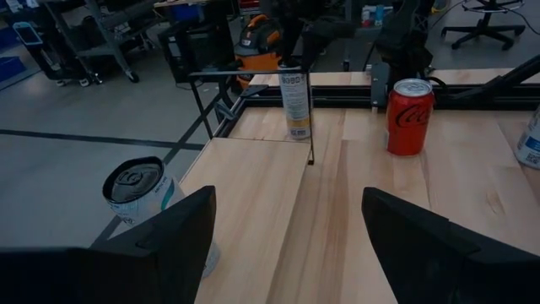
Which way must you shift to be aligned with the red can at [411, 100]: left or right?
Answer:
right
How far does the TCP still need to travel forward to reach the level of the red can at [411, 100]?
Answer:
0.314 m
